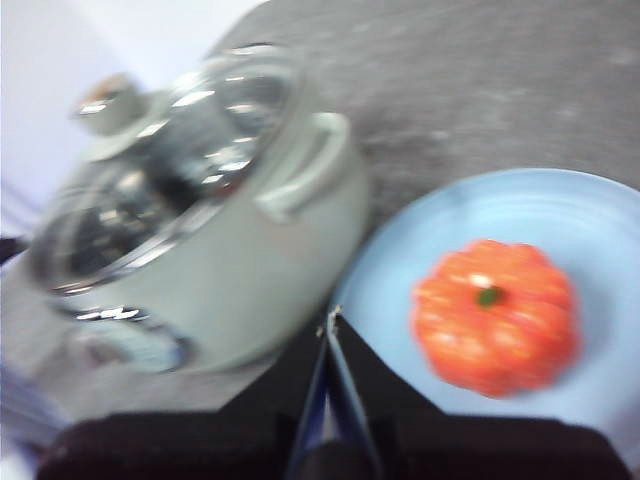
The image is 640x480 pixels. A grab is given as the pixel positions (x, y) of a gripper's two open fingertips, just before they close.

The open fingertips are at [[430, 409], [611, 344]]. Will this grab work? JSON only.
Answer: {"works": false, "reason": "slips"}

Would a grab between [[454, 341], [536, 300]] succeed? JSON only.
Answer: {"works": false, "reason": "too_narrow"}

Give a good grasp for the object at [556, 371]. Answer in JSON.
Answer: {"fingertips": [[417, 355], [578, 283]]}

